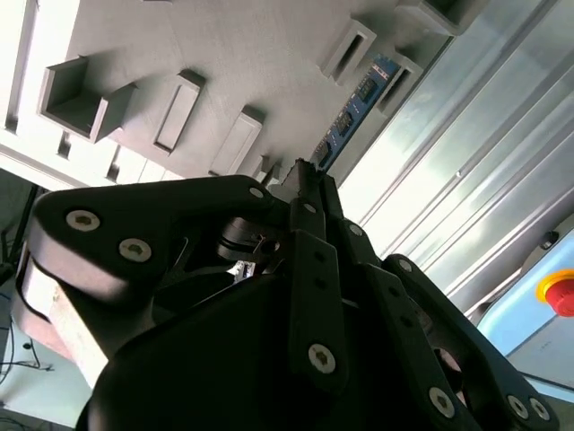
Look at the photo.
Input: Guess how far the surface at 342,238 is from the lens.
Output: Maybe 12.7 cm.
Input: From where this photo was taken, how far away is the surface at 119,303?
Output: 7.1 cm or so.
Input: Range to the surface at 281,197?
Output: The surface at 281,197 sits about 13.5 cm away.
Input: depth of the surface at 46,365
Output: I'd say 156.6 cm.
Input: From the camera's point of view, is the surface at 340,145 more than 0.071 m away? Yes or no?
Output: Yes.
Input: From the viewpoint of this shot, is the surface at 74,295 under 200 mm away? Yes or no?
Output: Yes.
